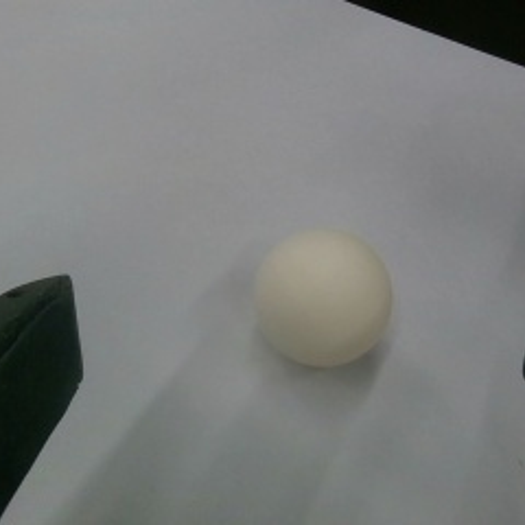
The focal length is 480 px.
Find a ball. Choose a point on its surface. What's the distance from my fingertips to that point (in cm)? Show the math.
Where the fingertips would meet: pixel (294, 294), depth ≈ 11.4 cm
Ball: pixel (322, 296), depth ≈ 12.4 cm
Forward = object depth - fingertip depth = 12.4 - 11.4 = 1.0 cm
Right of the fingertips ≈ 0.8 cm
Down from the fingertips ≈ 0.1 cm
Straight-line distance = √(forward² + right² + down²) = √(1.0² + 0.8² + 0.1²) = 1.3 cm
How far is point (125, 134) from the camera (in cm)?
21.5
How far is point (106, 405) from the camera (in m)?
0.13
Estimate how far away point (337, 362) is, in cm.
13.4
